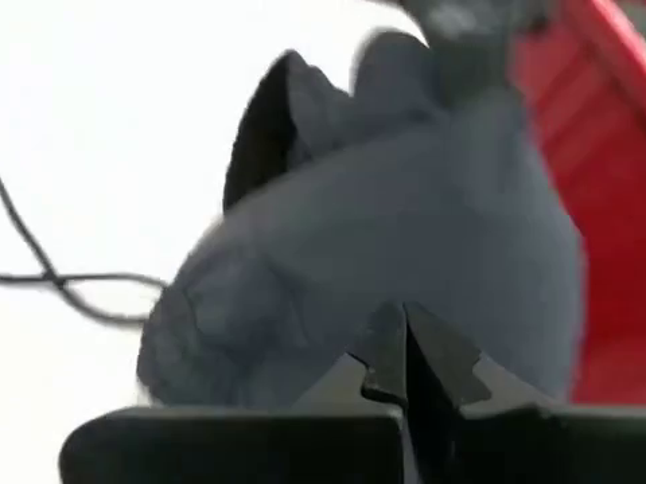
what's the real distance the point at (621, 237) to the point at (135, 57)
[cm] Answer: Close to 41.5 cm.
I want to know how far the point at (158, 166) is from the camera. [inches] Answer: The depth is 13.4 in.
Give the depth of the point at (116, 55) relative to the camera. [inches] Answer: I'd estimate 15.0 in.
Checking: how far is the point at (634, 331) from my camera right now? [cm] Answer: Roughly 28.3 cm from the viewpoint.
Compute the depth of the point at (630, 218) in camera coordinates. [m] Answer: It's roughly 0.276 m from the lens.
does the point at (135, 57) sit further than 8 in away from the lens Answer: Yes
